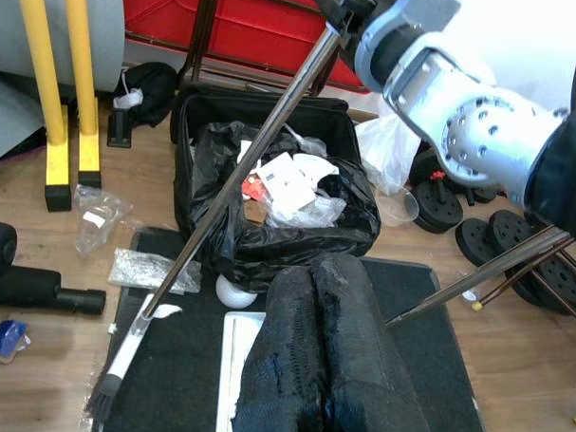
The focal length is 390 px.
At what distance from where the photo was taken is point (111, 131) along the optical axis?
0.98 m

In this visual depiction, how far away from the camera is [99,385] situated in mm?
692

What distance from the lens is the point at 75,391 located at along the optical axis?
0.70m

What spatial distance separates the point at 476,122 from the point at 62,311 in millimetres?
816

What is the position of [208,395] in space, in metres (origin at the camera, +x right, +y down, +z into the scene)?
(-0.158, 0.357, 0.766)

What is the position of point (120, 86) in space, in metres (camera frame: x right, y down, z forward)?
(-0.440, -0.339, 1.008)

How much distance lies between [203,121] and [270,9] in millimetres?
355

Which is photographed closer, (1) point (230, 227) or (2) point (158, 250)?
(1) point (230, 227)

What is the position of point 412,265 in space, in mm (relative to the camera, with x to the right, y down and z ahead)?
(382, 151, 1170)

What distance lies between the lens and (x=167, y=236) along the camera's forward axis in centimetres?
91.0

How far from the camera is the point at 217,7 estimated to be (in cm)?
94.9

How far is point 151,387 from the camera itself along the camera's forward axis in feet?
2.43

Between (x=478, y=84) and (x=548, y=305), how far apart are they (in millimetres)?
1305

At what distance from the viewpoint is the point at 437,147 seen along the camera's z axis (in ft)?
0.81

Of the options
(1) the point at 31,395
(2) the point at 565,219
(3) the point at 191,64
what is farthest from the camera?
(3) the point at 191,64

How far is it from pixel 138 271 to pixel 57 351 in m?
0.21

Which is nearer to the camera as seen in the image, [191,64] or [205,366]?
[205,366]

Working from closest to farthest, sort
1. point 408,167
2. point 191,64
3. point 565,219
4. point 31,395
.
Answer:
1. point 565,219
2. point 31,395
3. point 191,64
4. point 408,167

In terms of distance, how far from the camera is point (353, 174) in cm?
96.4

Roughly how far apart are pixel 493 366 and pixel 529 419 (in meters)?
0.15

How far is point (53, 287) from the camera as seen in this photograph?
24.01 inches

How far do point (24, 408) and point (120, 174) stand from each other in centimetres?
52.6

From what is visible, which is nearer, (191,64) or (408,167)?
(191,64)
